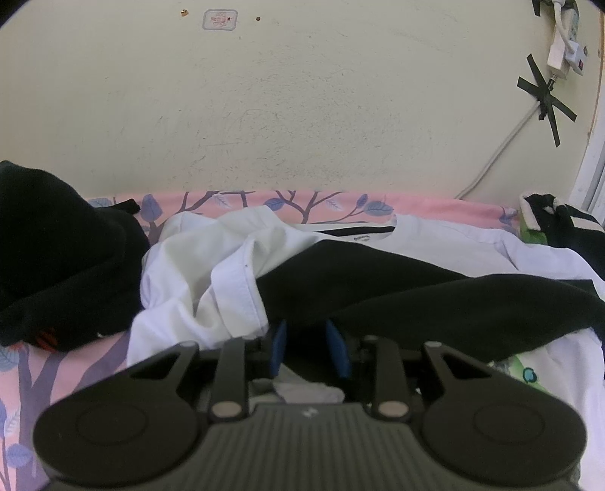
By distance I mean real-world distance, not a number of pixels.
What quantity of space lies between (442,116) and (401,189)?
4.74 inches

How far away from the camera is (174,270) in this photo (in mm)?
146

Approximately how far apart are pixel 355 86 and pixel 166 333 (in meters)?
0.303

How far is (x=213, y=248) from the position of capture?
0.164 m

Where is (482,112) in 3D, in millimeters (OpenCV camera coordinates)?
(247, -213, 311)

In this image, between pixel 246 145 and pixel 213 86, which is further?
pixel 246 145

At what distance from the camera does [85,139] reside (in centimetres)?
23.1

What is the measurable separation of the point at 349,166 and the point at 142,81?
26.8 centimetres

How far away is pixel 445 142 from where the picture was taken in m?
0.336

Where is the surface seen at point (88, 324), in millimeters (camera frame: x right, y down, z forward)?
(-138, 40, 131)

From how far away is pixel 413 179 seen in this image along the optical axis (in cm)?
36.5

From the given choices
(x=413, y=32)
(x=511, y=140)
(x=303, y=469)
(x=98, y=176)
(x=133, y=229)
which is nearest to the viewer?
(x=303, y=469)

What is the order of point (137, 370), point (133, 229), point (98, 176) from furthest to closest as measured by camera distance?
point (98, 176), point (133, 229), point (137, 370)

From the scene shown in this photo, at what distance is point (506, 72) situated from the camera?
10.59 inches

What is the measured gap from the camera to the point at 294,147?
0.308 meters

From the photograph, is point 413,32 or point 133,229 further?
point 413,32

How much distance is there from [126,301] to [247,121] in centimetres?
22.3

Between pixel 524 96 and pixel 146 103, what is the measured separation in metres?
0.533

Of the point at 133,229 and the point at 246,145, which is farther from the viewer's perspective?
the point at 246,145

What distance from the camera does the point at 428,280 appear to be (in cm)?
19.5

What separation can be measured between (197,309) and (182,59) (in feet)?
0.853

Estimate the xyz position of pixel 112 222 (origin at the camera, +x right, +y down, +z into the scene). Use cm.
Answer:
(-14.8, -2.8, 17.0)

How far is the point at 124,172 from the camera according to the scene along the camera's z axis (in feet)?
0.898
